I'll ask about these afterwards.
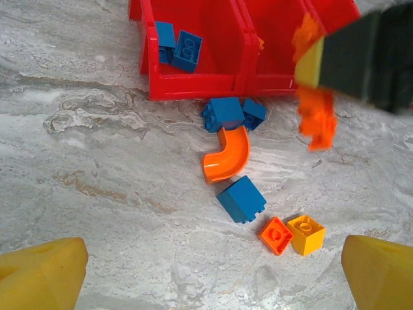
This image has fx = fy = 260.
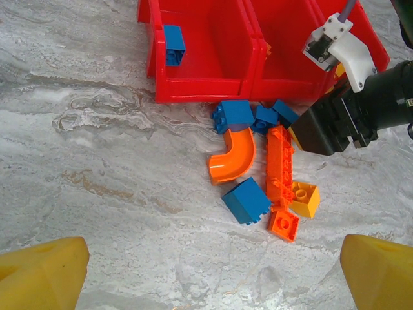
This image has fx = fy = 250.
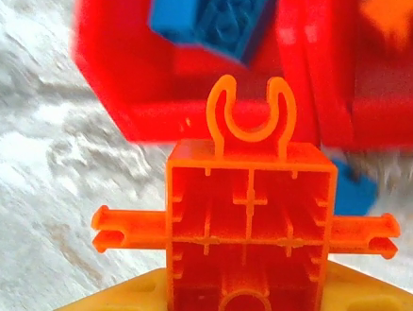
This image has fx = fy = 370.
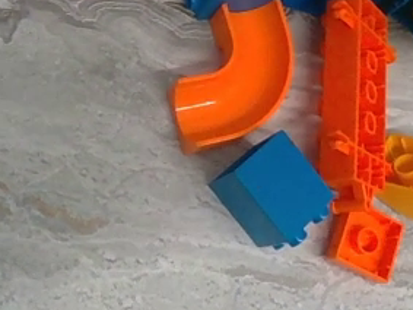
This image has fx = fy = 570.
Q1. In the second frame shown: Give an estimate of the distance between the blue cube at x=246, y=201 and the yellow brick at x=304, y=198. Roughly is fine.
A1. Approx. 3 in.

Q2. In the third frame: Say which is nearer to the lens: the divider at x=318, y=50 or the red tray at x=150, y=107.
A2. The divider.

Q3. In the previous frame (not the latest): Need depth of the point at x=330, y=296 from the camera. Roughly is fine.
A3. Approx. 3 in.

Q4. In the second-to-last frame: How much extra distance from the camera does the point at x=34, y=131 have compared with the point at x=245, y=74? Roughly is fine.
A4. Approx. 4 in.

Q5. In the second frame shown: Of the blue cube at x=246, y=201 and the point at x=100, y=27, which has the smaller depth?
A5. The blue cube at x=246, y=201.

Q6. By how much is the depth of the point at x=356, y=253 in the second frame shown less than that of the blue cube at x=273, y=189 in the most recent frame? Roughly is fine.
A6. 6 in.

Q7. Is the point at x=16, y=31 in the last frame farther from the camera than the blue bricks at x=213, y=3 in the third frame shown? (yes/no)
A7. Yes.

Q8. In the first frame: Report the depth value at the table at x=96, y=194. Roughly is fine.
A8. Approx. 10 in.

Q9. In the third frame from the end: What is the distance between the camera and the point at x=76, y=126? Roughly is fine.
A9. Approx. 11 in.

